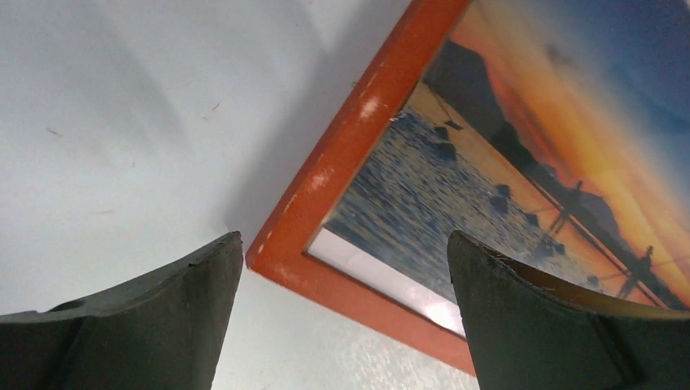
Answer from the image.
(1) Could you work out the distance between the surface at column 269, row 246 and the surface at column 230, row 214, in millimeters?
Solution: roughly 27 millimeters
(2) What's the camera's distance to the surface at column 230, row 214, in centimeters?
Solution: roughly 18.7 centimeters
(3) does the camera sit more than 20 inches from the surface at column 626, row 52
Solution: no
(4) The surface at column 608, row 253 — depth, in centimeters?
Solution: roughly 29.1 centimeters
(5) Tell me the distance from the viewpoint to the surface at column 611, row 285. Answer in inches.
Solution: roughly 11.9 inches
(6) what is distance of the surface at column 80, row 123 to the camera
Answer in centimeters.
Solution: roughly 15.6 centimeters
